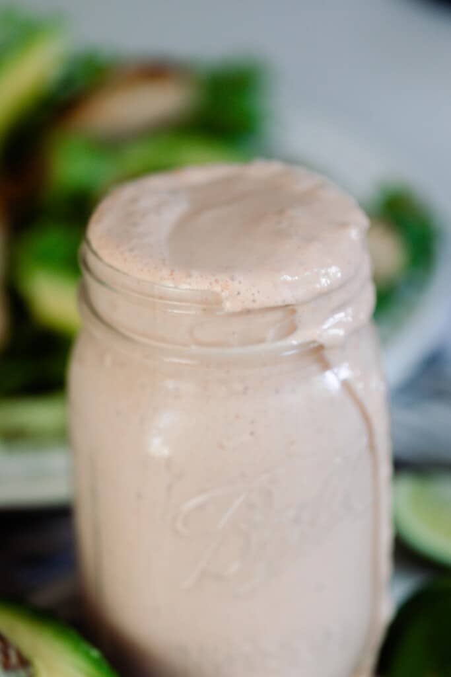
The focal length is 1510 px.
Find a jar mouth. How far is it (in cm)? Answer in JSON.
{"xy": [209, 311], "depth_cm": 34.4}
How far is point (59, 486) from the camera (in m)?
0.45
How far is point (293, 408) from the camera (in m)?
0.36
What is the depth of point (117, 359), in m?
0.36
